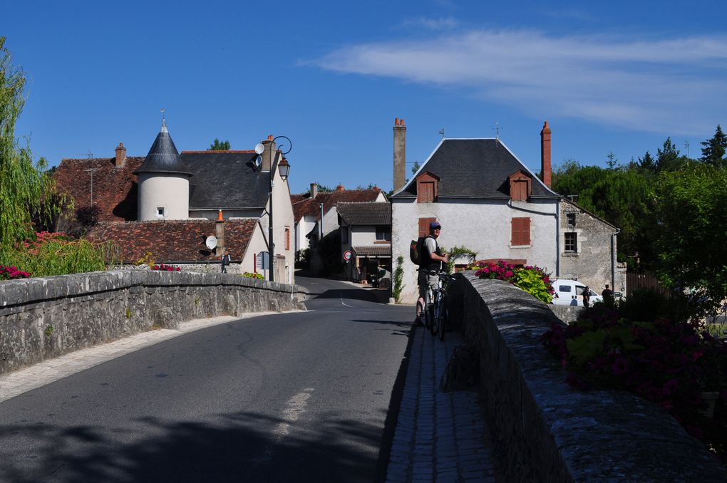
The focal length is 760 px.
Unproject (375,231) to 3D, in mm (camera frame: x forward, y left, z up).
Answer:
(64375, -1063, 820)

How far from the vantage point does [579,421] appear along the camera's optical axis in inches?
111

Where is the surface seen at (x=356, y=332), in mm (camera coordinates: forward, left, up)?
(12156, 109, -1462)

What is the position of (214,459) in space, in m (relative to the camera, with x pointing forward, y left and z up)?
(4.79, 0.94, -1.38)

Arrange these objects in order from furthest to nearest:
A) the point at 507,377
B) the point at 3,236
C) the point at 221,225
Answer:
the point at 221,225 > the point at 3,236 > the point at 507,377

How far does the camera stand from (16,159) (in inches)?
693

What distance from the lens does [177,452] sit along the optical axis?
4930mm

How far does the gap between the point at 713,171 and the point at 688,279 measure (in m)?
5.95

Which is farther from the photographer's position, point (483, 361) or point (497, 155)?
point (497, 155)

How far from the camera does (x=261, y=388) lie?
712 cm

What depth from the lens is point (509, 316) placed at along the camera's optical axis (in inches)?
229

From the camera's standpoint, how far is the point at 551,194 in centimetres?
4322

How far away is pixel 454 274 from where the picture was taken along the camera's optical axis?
40.1 feet

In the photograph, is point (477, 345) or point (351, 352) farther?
point (351, 352)

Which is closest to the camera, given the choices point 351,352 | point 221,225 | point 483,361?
point 483,361

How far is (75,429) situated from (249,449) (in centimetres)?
139

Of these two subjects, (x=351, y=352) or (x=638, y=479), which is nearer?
(x=638, y=479)

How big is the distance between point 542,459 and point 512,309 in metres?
3.35

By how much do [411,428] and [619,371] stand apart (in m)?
2.91

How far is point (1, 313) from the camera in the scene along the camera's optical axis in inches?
290

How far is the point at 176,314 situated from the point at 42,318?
4676mm

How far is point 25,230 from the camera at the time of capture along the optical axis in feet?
55.9

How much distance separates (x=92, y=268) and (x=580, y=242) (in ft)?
116
